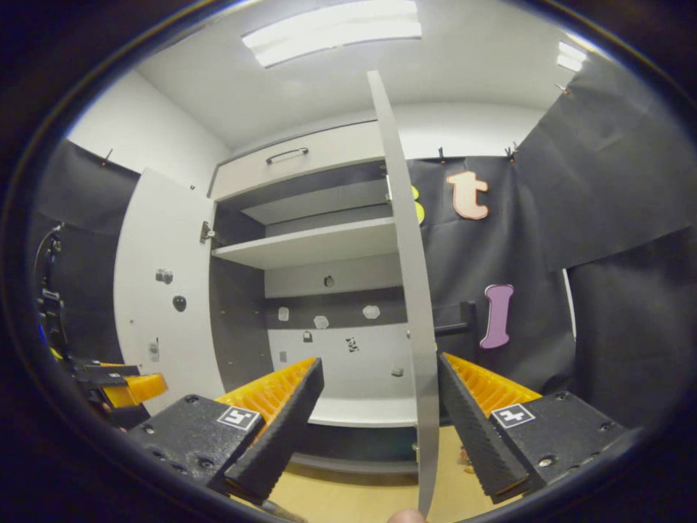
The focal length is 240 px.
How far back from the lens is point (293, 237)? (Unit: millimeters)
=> I'd say 433mm.
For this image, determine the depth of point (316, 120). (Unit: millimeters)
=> Close to 1850mm.
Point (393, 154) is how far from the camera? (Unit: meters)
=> I'd estimate 0.16m.
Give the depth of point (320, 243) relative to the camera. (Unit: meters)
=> Roughly 0.48m from the viewpoint.
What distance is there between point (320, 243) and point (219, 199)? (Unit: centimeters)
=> I'd say 31cm.
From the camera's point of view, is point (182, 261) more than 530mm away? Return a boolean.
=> False
